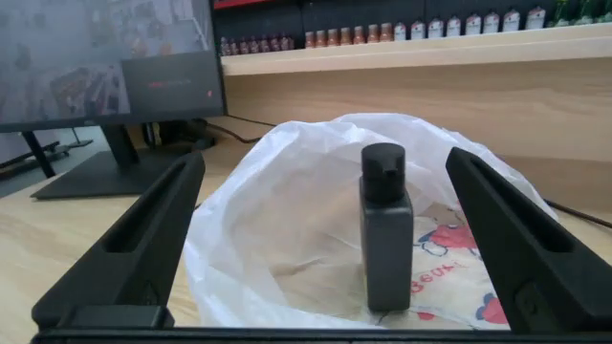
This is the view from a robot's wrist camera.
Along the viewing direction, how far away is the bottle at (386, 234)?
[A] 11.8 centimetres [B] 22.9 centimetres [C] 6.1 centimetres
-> B
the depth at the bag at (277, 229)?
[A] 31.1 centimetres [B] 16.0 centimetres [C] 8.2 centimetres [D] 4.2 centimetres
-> A
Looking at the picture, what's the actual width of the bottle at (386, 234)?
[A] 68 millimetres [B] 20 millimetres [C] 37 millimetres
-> C
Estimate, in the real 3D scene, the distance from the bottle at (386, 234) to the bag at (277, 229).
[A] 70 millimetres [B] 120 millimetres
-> B
